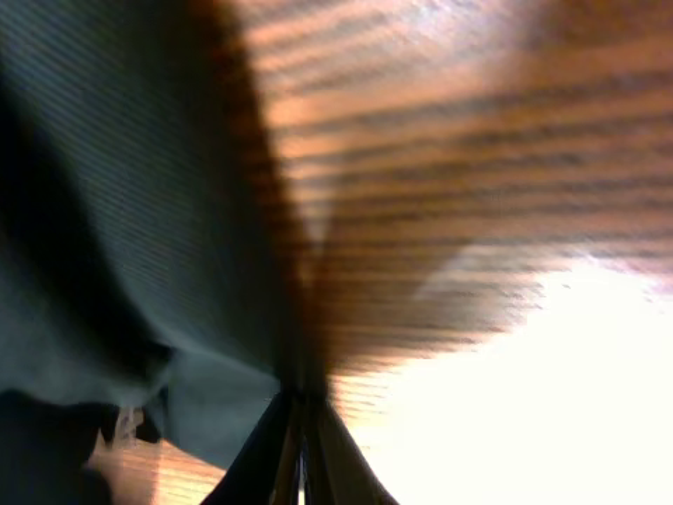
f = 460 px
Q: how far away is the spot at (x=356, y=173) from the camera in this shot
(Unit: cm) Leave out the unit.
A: 7.0
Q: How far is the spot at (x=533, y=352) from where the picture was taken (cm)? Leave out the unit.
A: 8.0
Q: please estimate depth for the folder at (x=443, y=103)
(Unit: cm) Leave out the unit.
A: Folder not visible.
